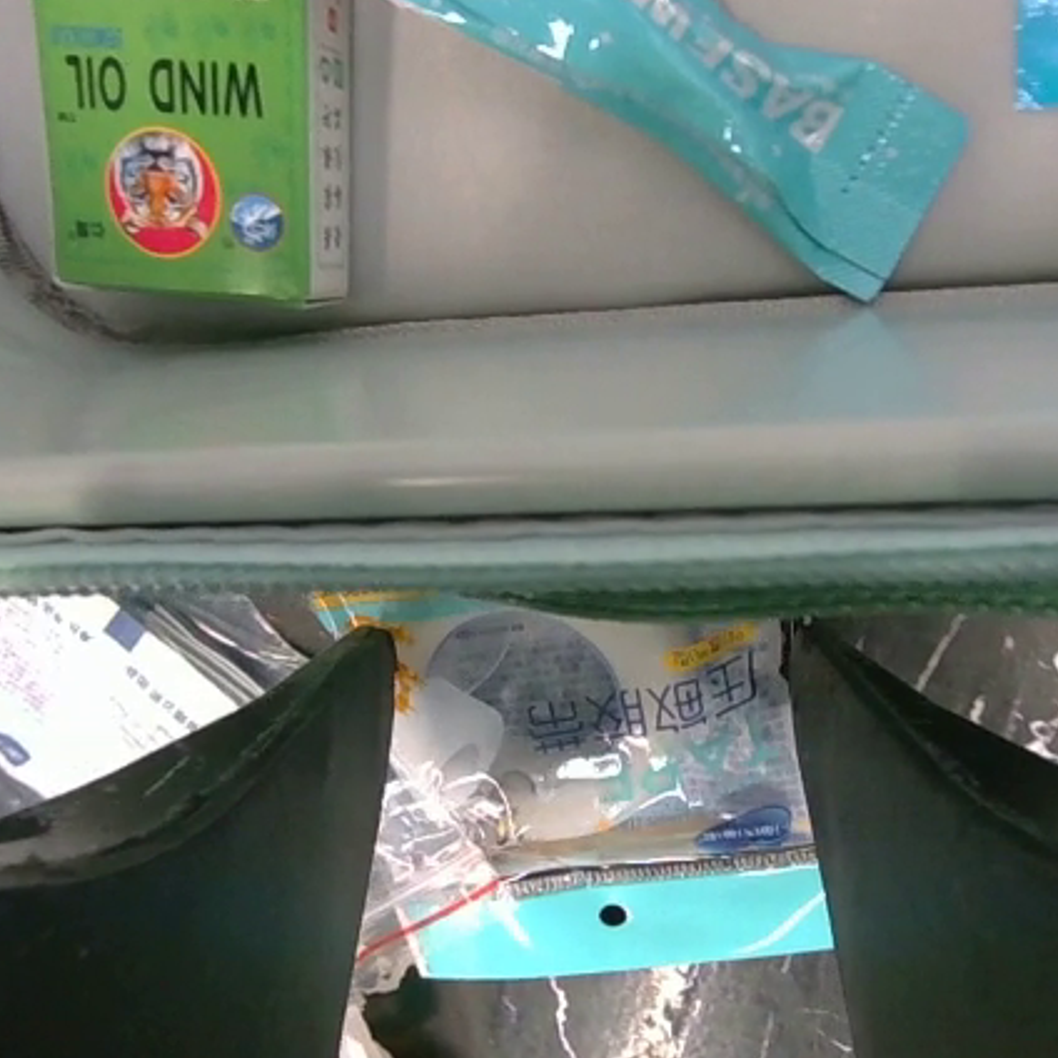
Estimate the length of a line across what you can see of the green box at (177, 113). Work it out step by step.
Physical size ≈ 3.7 cm
Edge pixels: (46, 113), (348, 113)
Size in pixels = 348 - 46 = 302 px
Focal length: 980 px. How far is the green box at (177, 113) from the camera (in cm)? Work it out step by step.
Distance from the camera = focal length × physical size / size in pixels = 980 × 3.7 / 302 = 12.0 cm
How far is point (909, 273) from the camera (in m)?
0.12
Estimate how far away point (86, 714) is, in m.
0.17
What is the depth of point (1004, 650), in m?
0.15
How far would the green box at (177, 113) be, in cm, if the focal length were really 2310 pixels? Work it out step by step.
Distance from the camera = focal length × physical size / size in pixels = 2310 × 3.7 / 302 = 28.3 cm
